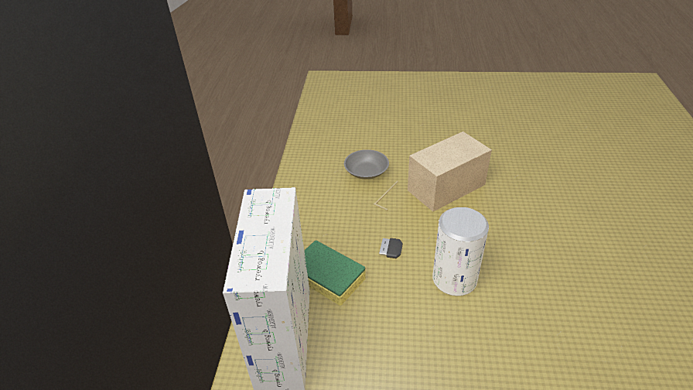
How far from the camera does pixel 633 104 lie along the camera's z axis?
110.4cm

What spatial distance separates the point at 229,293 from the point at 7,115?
1.582 ft

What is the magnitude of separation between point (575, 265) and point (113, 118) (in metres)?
0.883

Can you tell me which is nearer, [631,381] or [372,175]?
[631,381]

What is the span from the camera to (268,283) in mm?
498

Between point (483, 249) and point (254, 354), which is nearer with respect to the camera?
point (254, 354)

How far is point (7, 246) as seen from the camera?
0.723 meters

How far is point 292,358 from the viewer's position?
0.573 metres

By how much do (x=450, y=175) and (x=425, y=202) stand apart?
0.230 ft

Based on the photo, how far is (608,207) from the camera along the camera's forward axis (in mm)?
857

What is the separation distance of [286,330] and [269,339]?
1.04 inches

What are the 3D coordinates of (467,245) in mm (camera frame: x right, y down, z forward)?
(159, 67, 654)

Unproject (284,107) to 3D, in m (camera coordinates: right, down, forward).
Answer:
(-0.361, -0.509, 2.889)

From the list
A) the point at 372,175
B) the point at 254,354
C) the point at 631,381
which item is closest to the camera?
the point at 254,354

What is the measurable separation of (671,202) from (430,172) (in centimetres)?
42.8

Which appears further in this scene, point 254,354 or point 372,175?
point 372,175

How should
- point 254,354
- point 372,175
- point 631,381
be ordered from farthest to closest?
point 372,175, point 631,381, point 254,354

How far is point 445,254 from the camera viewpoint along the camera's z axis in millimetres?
681

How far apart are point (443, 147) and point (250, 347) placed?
1.609 feet

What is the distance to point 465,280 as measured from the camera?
70.2cm

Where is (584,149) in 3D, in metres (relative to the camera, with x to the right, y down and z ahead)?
(0.470, -0.089, 0.984)

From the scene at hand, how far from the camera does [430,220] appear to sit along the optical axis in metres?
0.850

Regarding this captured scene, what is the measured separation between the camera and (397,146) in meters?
1.015
